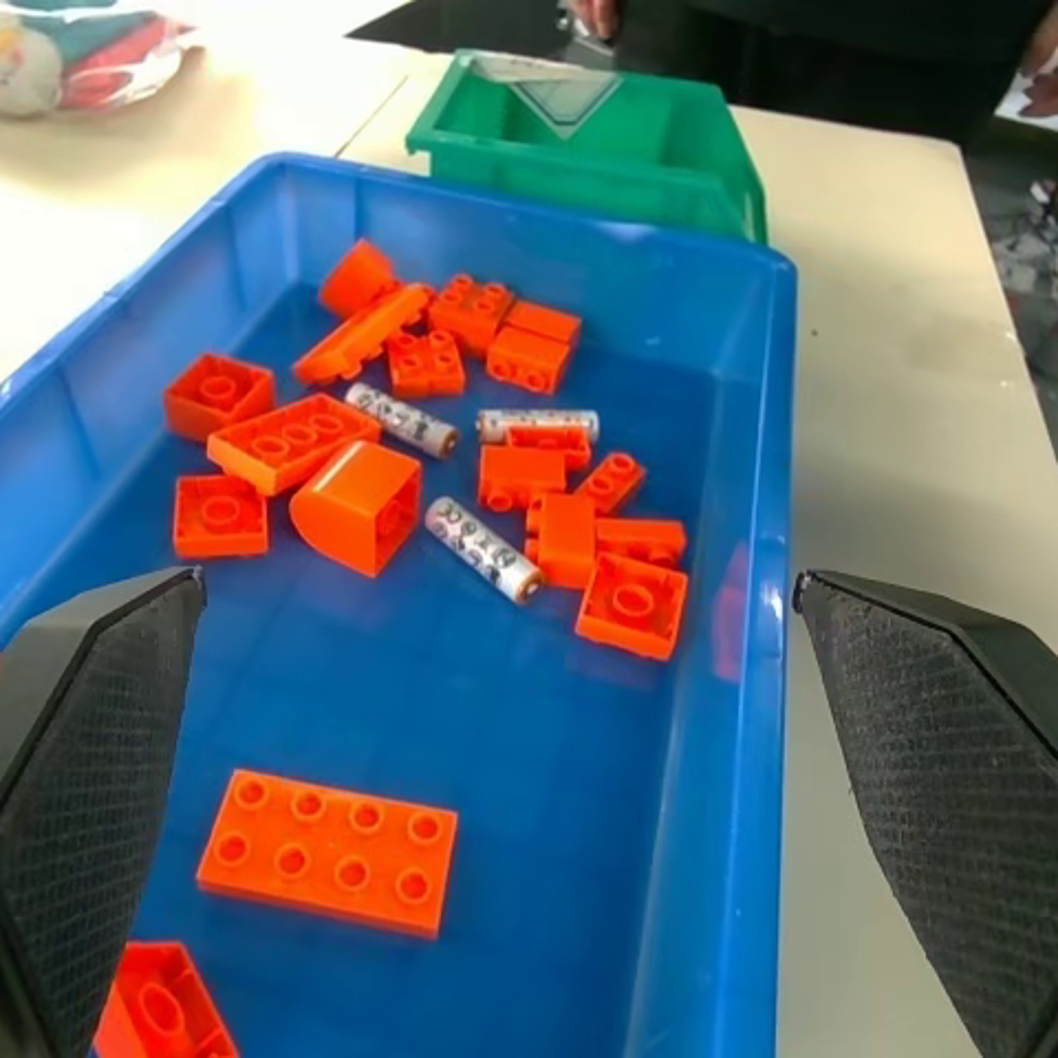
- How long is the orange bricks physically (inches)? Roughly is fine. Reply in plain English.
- It's 2 inches long.
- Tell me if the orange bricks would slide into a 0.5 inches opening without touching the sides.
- no
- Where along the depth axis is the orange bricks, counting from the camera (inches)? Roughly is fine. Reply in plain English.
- About 8 inches.
